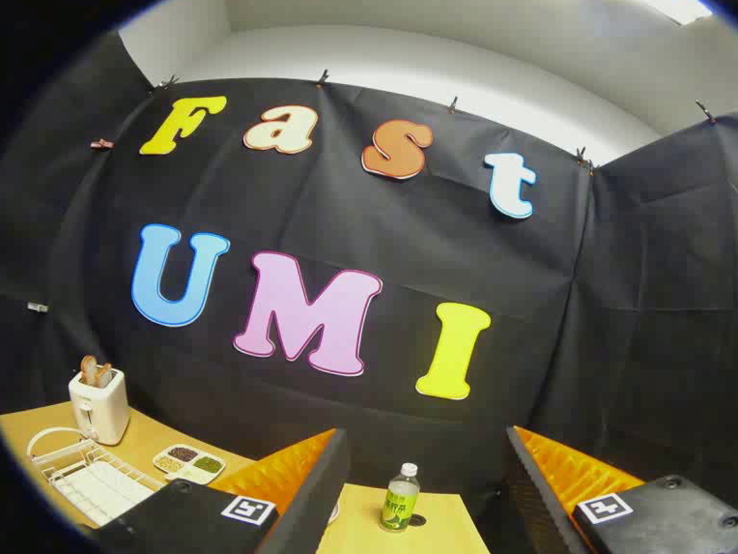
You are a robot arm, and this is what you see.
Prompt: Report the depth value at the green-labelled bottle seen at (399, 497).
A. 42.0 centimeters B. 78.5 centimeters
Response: A.

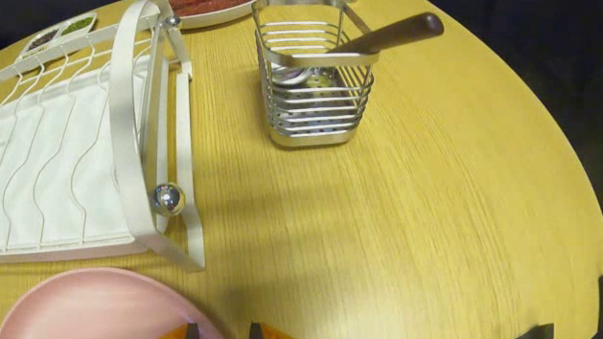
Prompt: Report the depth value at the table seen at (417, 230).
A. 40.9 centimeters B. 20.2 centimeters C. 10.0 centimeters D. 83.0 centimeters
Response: B.

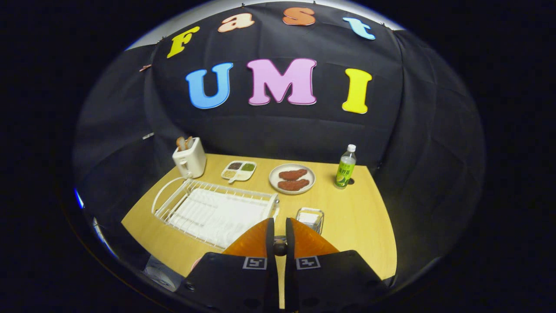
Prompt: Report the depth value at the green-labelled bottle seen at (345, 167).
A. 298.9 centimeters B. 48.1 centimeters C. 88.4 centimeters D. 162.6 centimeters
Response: B.

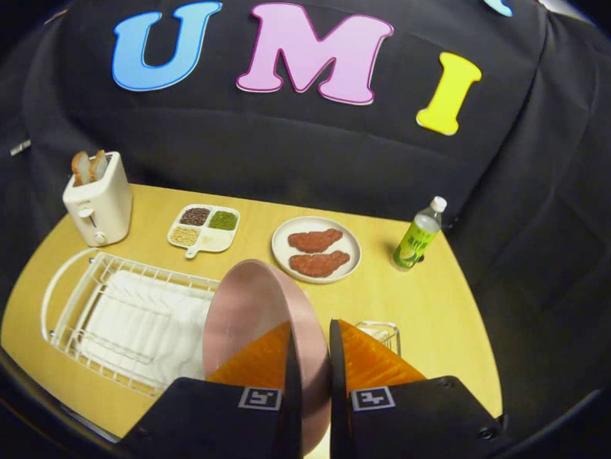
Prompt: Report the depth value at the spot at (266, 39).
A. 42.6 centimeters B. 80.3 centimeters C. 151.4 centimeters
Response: A.

